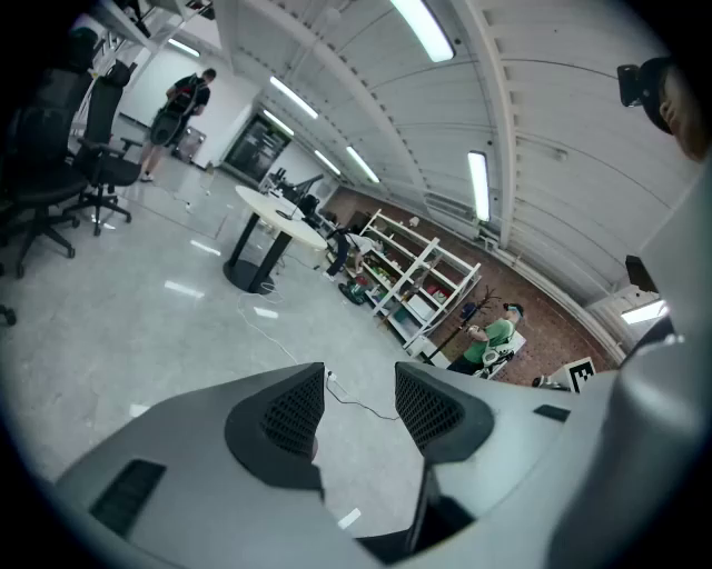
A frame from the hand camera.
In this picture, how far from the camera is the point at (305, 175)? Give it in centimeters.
About 542.3 cm

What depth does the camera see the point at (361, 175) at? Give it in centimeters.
About 525.2 cm

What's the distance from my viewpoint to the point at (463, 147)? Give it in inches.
About 64.0 in

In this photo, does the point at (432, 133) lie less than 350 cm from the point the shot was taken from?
Yes

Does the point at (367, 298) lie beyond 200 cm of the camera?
Yes

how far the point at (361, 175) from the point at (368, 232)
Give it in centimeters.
About 239.1 cm

